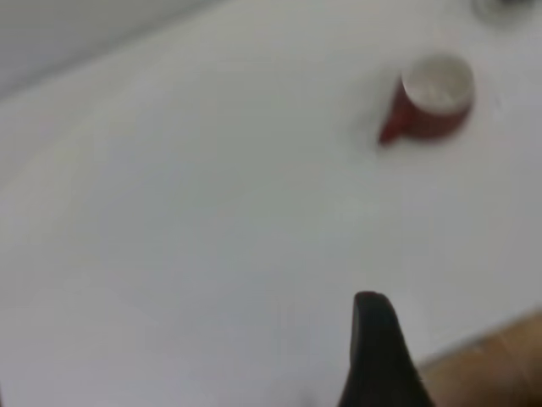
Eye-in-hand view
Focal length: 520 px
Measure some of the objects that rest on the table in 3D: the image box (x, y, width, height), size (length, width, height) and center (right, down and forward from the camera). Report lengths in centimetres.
- red mug: [379, 54, 95, 91]; [11.1, 8.2, 8.5]; [18.0, -11.9, 62.6] cm

